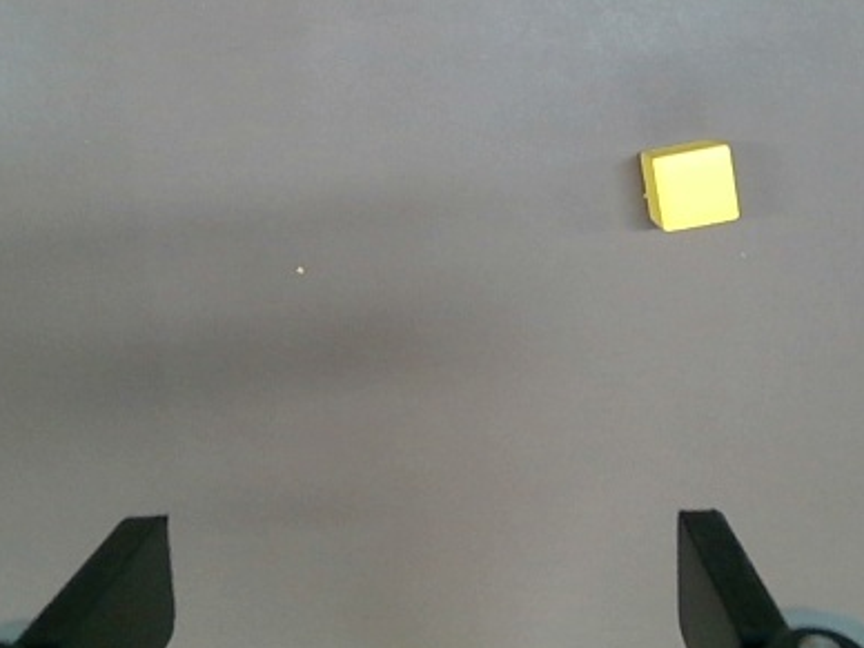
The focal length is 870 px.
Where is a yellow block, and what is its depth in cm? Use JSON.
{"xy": [691, 190], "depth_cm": 55.2}
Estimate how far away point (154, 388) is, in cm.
62.4
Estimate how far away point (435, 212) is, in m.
0.60
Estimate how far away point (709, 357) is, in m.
0.62
